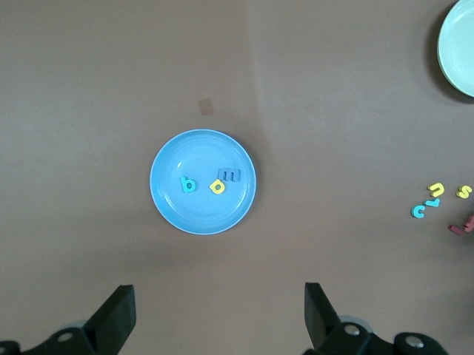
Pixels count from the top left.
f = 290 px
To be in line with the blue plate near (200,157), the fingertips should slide 0.065 m left.
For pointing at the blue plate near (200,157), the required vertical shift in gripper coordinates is up.
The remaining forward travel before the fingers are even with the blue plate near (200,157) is 0.393 m.
